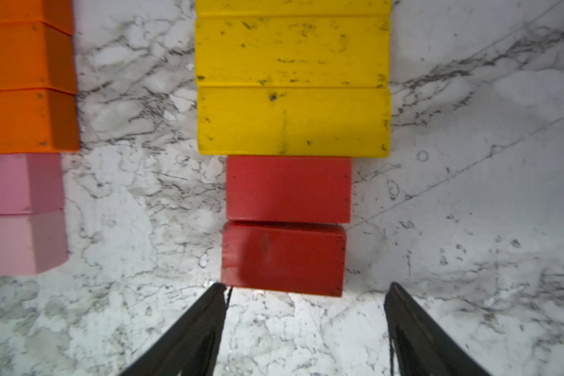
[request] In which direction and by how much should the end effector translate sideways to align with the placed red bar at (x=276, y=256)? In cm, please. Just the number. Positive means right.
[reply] -1.5
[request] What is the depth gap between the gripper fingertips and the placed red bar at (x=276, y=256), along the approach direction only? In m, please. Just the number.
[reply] 0.012
